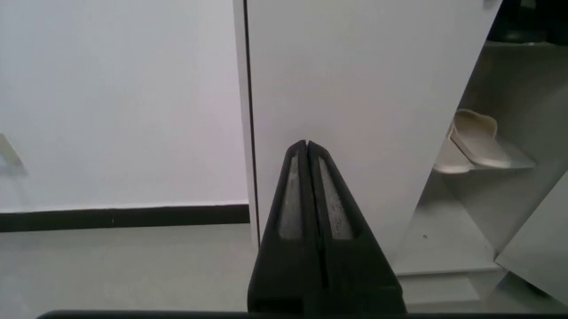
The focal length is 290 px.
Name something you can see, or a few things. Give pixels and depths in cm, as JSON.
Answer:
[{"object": "white slipper", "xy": [476, 141], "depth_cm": 47.5}]

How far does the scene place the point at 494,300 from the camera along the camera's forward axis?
24.37 inches

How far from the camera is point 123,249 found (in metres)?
0.68

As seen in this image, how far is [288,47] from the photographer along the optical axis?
25.2cm

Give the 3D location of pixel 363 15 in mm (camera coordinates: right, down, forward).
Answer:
(67, -124, 242)

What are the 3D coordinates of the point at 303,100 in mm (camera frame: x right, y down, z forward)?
(20, -62, 284)

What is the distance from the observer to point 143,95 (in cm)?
52.9

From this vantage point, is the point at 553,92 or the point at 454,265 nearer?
the point at 553,92

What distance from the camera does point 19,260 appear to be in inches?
25.94

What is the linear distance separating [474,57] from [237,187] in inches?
20.31

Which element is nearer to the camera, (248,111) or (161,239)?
(248,111)

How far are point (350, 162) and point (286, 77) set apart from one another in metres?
0.13

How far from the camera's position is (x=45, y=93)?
51.4 centimetres

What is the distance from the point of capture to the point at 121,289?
615 mm

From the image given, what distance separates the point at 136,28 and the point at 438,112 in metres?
0.46

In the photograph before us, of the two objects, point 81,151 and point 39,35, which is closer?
point 39,35

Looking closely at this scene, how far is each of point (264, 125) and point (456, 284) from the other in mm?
592

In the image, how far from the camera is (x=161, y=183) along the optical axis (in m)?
0.65
